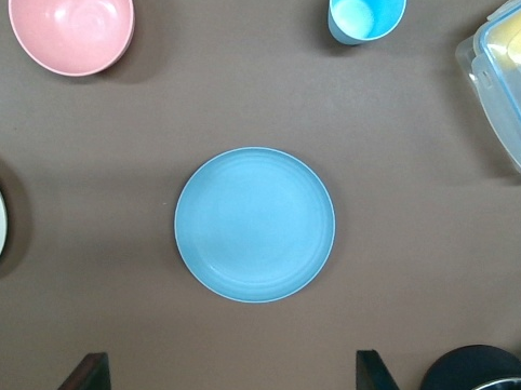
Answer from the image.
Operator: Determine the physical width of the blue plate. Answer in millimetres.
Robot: 202
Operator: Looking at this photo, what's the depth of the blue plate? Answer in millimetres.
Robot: 539
